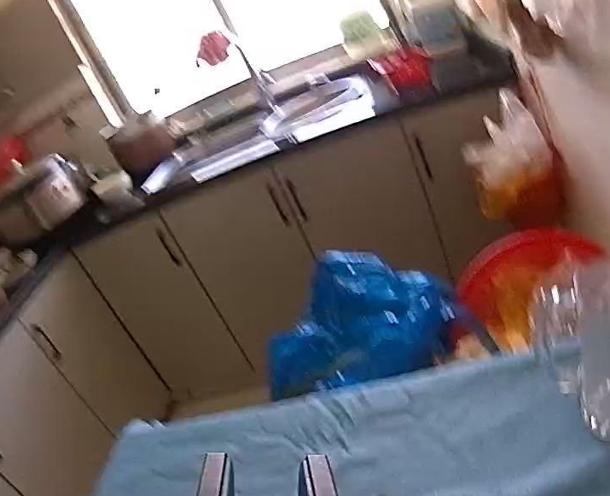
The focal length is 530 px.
Question: please estimate depth for the spot at pixel (344,311)
(in feet) Answer in JSON.
Answer: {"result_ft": 3.1}

Question: Which is farther out, the spot at pixel (36,231) or the spot at pixel (251,99)? Answer in JSON.
Answer: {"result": "spot at pixel (251,99)"}

Question: Find the distance between the spot at pixel (148,300) and the camera. (in feet) Answer in JSON.
Answer: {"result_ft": 5.5}

